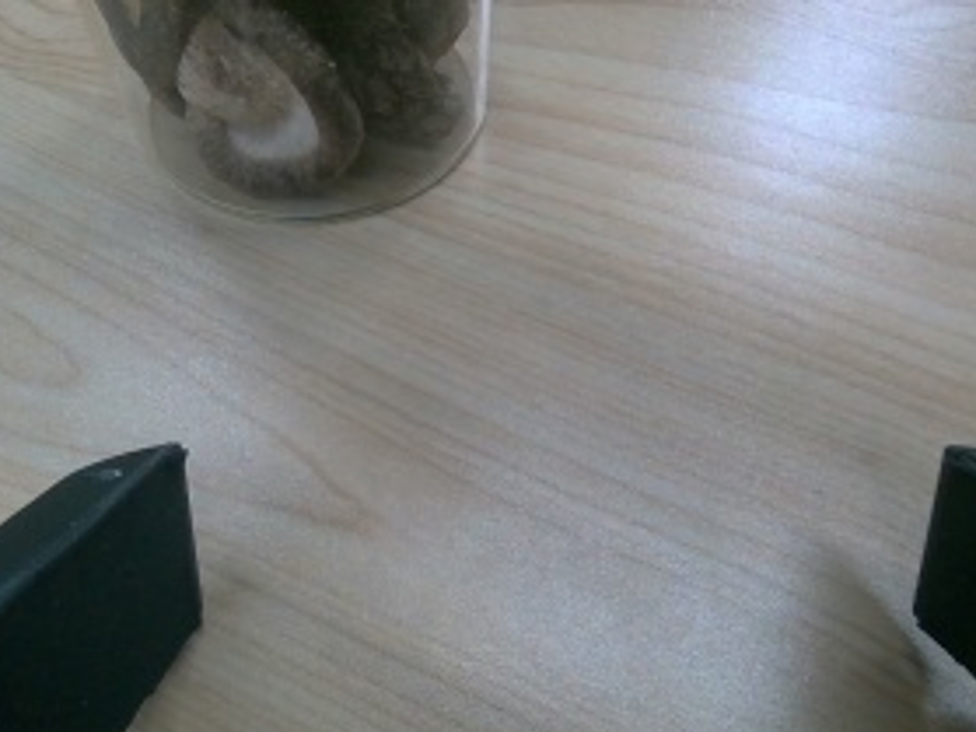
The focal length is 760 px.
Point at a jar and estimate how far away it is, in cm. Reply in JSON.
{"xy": [306, 99], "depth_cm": 11.2}
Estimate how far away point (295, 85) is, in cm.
11.0
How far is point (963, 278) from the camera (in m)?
0.13
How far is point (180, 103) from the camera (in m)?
0.12
